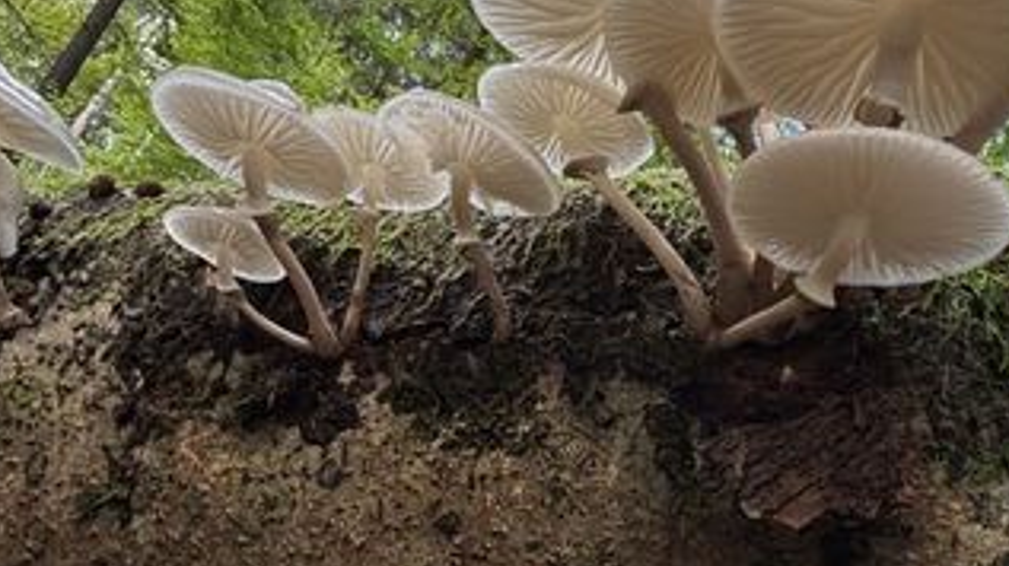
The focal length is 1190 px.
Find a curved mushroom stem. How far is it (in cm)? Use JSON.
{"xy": [708, 198], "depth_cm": 18.4}
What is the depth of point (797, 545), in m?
0.171
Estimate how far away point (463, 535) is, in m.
0.182
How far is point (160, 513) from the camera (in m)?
0.193
